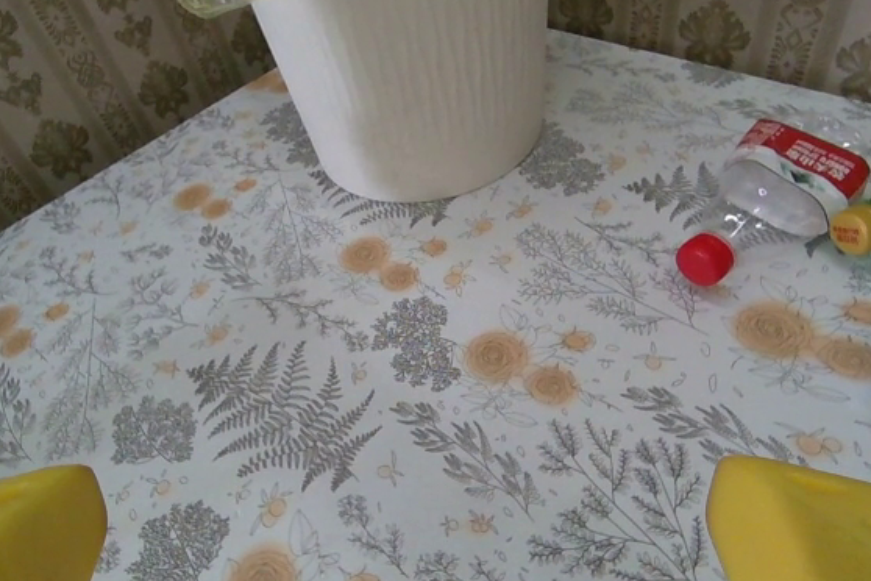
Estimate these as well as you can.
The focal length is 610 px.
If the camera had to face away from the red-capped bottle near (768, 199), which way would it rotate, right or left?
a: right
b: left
b: left
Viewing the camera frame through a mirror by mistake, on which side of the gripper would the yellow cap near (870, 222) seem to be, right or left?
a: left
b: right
a: left
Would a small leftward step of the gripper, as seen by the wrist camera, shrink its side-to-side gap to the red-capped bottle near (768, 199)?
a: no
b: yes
a: no
